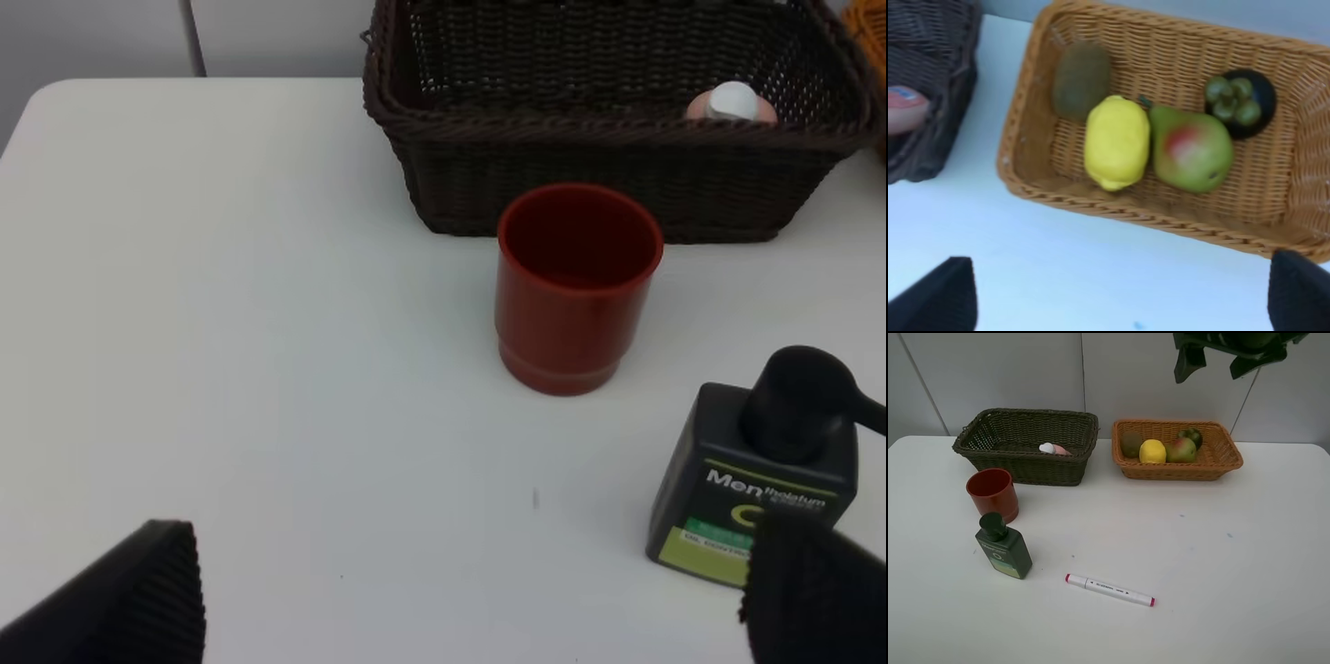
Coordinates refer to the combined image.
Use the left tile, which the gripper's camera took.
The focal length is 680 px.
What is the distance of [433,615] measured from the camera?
13.14 inches

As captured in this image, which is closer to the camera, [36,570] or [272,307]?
[36,570]

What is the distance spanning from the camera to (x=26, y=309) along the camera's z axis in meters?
0.45

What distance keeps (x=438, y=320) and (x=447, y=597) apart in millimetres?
176

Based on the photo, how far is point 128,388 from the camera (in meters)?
0.41

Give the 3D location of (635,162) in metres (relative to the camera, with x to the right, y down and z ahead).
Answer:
(0.124, -0.088, 0.434)

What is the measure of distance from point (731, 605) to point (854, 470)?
109 millimetres

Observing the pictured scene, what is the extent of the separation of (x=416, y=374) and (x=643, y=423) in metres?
0.14

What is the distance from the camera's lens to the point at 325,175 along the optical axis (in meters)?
0.55

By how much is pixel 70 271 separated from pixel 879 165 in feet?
2.07

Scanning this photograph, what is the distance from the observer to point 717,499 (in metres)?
0.11

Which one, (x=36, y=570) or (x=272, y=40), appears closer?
(x=36, y=570)

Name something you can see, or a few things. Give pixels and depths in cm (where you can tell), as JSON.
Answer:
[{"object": "red cup", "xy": [577, 288]}, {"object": "dark green bottle", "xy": [755, 471], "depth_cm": 10.2}]

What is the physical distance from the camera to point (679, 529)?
31.9cm

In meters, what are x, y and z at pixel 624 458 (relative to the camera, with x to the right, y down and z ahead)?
(0.105, 0.089, 0.390)

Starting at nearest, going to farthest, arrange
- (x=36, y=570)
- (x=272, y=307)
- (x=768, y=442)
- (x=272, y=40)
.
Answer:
(x=768, y=442) < (x=36, y=570) < (x=272, y=307) < (x=272, y=40)

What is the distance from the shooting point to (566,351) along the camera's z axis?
0.38 meters

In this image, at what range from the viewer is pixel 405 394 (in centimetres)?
41.4
